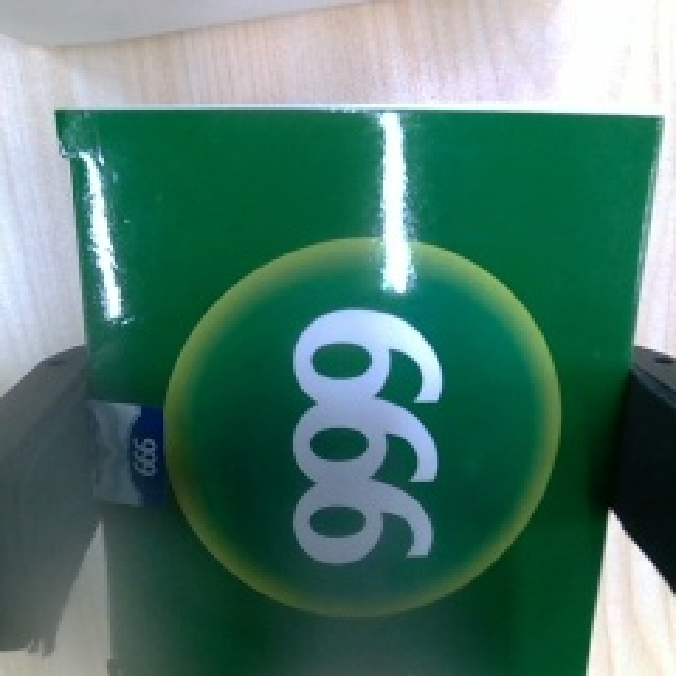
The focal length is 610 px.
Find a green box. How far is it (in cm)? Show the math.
Position in the image: (364, 254)
Edge pixels: (91, 391), (621, 391)
Span in pixels = 621 - 91 = 530 px
Actual span: about 7.4 cm
Distance = focal length * actual span / span in pixels = 610 * 7.4 / 530 = 8.5 cm
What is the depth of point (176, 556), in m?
0.090
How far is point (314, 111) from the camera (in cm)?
7.4
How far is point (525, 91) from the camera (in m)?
0.170
